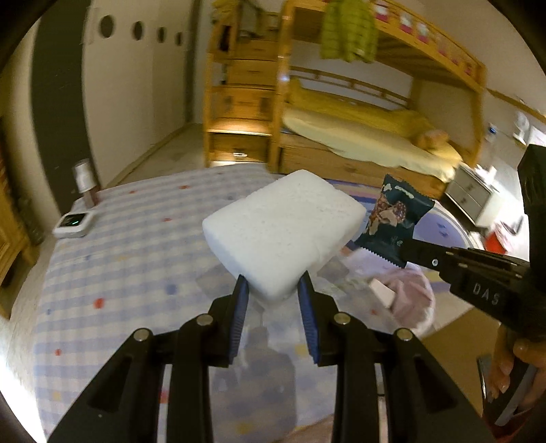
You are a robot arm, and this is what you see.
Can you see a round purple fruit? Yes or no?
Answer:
no
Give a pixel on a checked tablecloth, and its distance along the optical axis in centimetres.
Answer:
(137, 259), 22.9 centimetres
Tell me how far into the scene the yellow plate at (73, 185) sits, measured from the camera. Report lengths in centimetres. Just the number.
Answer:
yellow plate not visible
